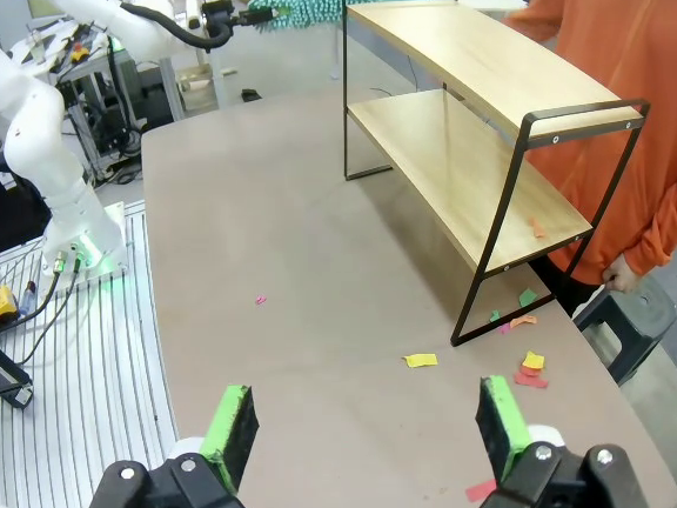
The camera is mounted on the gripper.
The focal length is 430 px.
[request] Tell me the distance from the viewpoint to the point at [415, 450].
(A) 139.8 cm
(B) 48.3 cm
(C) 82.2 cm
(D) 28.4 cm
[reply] (B) 48.3 cm
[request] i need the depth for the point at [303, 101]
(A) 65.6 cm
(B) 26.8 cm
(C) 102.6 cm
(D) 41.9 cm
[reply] (C) 102.6 cm
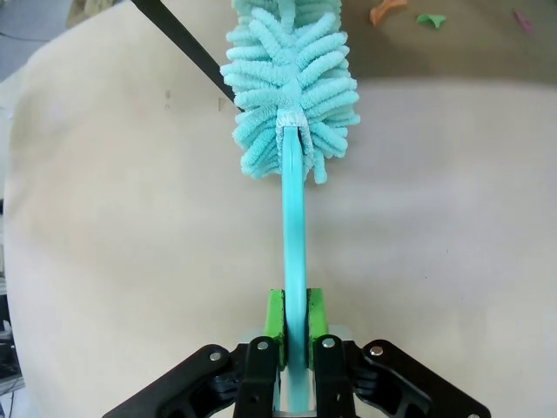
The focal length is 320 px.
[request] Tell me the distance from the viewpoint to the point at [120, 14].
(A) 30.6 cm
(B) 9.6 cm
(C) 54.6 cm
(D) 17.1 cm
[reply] (A) 30.6 cm
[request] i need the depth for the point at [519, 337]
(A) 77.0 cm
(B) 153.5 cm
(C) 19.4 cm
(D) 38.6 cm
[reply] (C) 19.4 cm
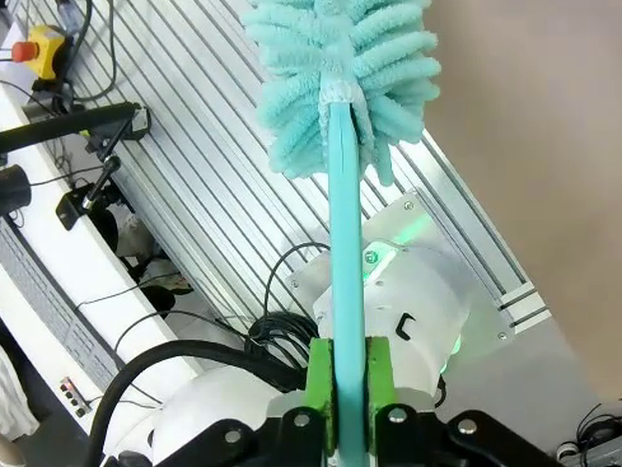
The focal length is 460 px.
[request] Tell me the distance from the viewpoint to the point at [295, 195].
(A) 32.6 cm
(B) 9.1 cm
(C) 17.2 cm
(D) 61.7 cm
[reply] (D) 61.7 cm
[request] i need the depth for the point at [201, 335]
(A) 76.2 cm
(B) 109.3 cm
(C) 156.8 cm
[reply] (A) 76.2 cm
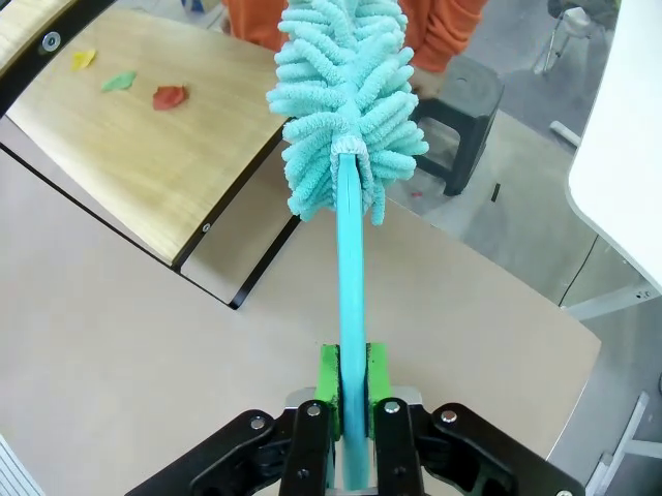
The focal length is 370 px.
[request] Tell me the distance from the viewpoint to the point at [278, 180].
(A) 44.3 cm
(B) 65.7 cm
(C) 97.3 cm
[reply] (A) 44.3 cm
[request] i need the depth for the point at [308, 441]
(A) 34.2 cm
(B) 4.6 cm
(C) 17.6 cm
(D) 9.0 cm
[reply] (D) 9.0 cm
